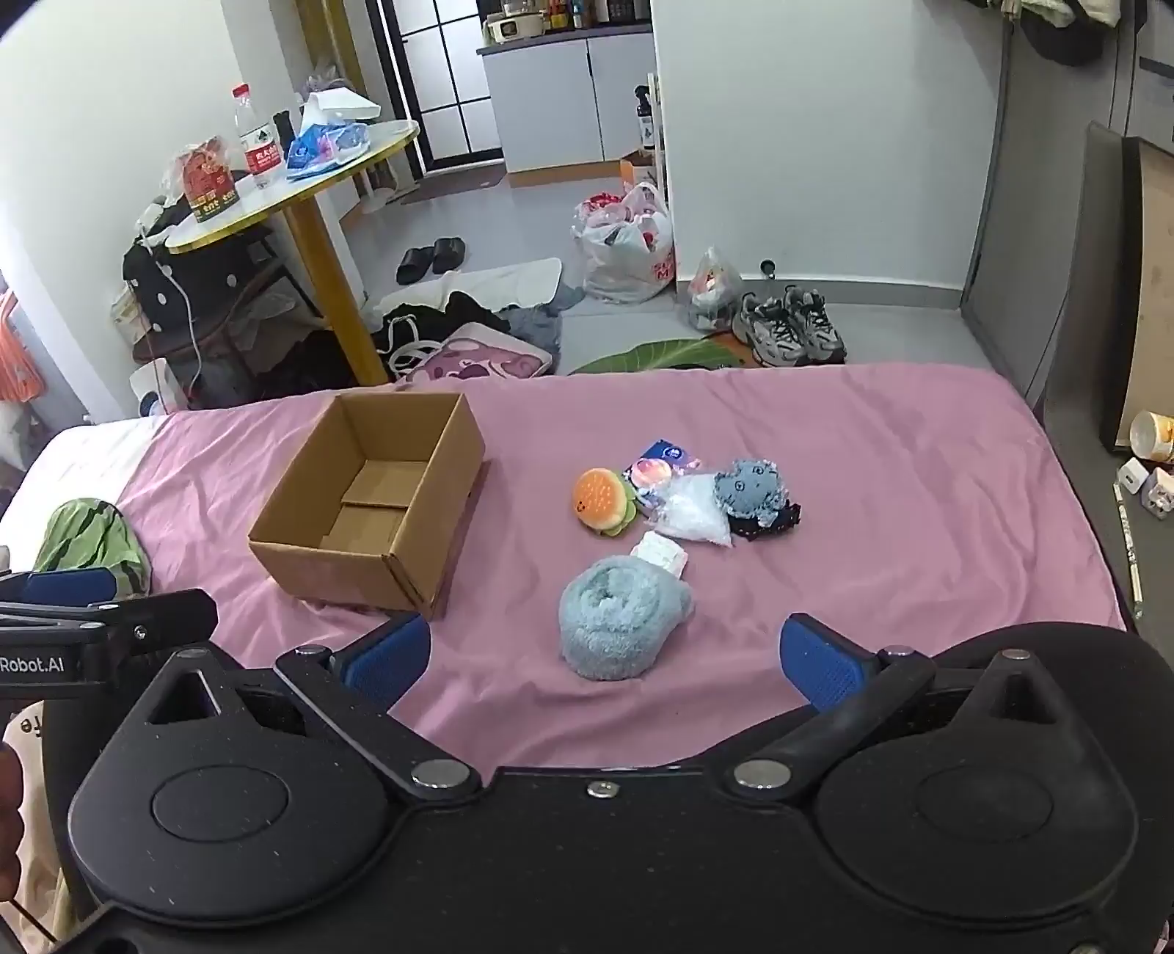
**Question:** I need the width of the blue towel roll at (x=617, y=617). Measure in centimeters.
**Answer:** 8.1

